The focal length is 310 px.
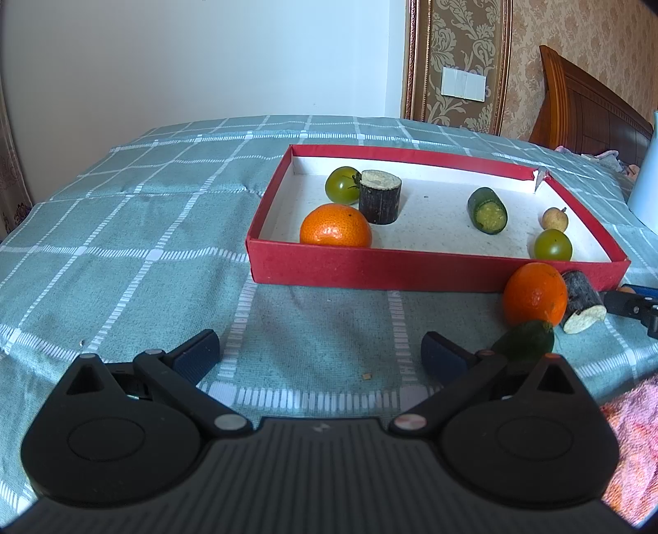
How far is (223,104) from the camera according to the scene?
2.386 ft

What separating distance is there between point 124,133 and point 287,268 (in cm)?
83.5

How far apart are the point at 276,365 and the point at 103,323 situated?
11.5 centimetres

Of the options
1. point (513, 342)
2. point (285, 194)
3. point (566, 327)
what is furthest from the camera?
point (285, 194)

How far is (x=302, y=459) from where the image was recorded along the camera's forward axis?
49 mm

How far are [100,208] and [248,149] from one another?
21.4cm

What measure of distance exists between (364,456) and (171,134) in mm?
616

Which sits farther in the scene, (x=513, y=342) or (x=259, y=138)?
(x=259, y=138)

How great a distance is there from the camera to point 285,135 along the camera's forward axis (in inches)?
17.86

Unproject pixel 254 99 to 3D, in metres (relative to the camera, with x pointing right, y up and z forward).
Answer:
(-0.180, 0.434, 0.737)

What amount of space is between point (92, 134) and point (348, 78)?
76.4 cm

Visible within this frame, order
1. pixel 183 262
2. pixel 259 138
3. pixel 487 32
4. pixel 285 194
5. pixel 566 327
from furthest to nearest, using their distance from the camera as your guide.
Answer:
pixel 487 32
pixel 259 138
pixel 285 194
pixel 183 262
pixel 566 327

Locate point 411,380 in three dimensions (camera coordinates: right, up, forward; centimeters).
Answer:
(4.3, -5.8, 13.3)

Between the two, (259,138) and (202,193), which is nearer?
(202,193)

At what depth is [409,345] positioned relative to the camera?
152 millimetres

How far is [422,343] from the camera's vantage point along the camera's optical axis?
13.5 cm

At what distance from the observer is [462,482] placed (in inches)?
1.58

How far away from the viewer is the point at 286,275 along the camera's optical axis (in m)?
0.179

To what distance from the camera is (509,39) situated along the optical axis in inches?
25.64

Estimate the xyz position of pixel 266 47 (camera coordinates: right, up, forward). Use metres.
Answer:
(-0.143, 0.558, 0.653)

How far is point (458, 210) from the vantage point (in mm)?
267

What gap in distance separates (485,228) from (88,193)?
45.0 centimetres

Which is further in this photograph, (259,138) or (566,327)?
(259,138)
